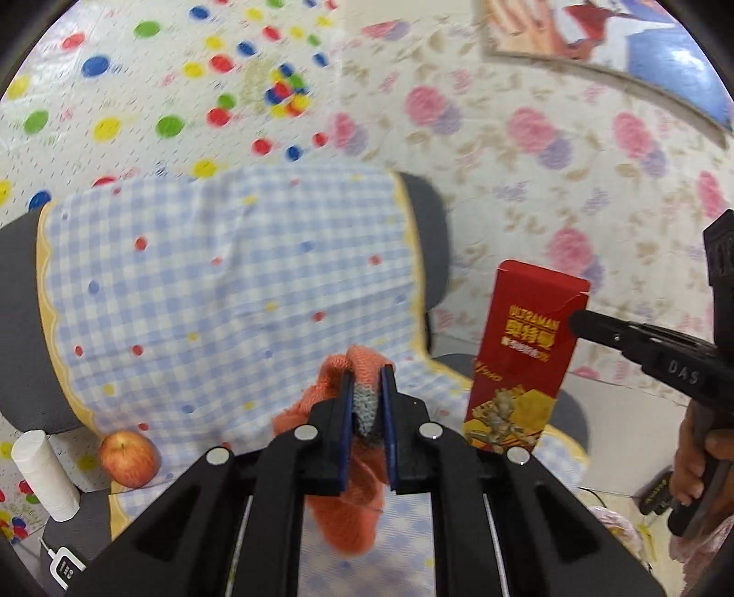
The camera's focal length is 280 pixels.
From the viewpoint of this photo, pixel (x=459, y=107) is 49.6 centimetres away.
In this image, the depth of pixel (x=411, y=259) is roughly 48.0 centimetres.
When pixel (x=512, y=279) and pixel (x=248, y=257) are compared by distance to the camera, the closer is pixel (x=512, y=279).
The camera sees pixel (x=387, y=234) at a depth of 44.9 centimetres.
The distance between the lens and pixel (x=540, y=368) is 18.1 centimetres.
